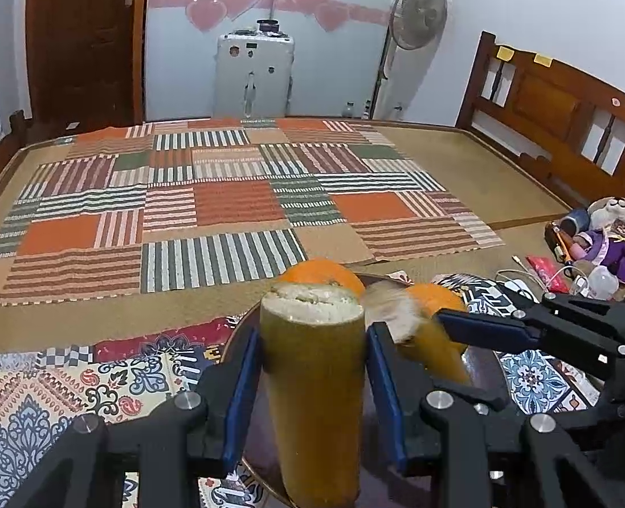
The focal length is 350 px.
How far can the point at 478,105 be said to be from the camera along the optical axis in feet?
4.697

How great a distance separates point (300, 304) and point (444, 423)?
0.059m

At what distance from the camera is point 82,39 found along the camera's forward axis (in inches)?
65.15

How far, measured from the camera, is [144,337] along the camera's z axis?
444 mm

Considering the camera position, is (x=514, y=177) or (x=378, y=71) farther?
(x=378, y=71)

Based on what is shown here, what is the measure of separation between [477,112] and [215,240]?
144.5 centimetres

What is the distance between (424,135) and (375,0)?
1129 mm

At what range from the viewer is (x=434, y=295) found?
226 millimetres

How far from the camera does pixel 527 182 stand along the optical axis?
116.4 cm

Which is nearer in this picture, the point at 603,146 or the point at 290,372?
the point at 290,372

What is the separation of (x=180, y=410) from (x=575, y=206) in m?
1.449

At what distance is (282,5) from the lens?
1.593m

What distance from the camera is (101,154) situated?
33.12 inches

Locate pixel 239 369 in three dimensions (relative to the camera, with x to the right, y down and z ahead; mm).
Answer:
(-21, 33, 95)

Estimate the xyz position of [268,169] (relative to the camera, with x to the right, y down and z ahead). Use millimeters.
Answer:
(-114, -217, 875)

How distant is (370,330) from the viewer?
0.379ft

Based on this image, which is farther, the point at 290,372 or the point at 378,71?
the point at 378,71
